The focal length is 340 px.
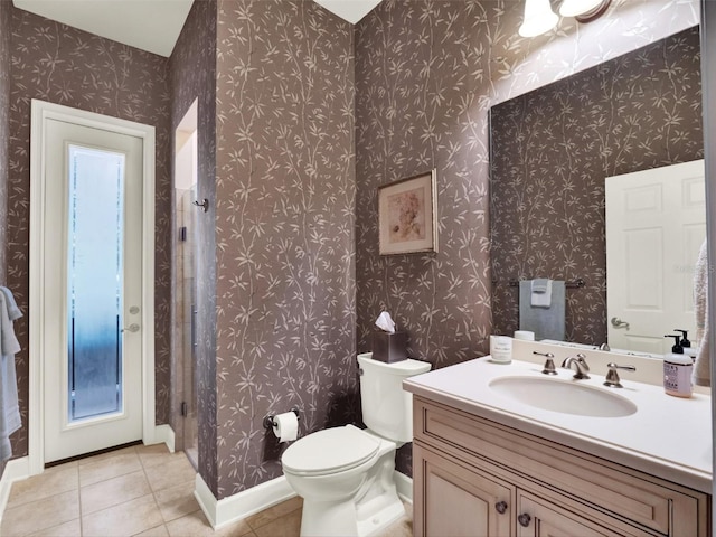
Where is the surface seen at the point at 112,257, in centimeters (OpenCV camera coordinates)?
(-176, -8, 247)

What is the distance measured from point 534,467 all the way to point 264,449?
1.41 meters

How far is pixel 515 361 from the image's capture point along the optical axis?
4.66 feet

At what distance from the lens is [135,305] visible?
2527 mm

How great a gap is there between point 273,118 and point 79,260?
5.53 feet

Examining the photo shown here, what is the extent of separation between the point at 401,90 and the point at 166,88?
1919mm

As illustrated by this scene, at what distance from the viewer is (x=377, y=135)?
6.87 feet

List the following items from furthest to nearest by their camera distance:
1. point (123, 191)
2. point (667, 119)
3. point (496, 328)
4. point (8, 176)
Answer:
point (123, 191), point (8, 176), point (496, 328), point (667, 119)

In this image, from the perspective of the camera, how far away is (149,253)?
8.38 ft

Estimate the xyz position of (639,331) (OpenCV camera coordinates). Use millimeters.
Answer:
(936, 210, 1143)

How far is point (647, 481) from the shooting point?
0.70 meters

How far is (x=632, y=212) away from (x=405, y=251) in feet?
3.27

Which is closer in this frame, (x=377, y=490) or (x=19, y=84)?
(x=377, y=490)

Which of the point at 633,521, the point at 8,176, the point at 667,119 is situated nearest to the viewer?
the point at 633,521

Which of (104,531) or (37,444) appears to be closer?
(104,531)

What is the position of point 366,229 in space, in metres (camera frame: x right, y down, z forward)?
(0.05, -0.25, 2.18)

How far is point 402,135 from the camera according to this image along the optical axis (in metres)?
1.95

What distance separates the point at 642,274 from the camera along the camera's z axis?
3.72ft

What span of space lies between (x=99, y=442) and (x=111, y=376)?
0.45 m

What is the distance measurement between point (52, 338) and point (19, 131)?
131 centimetres

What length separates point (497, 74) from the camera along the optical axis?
152 centimetres

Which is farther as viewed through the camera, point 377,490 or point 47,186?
point 47,186

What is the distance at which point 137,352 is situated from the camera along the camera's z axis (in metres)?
2.53
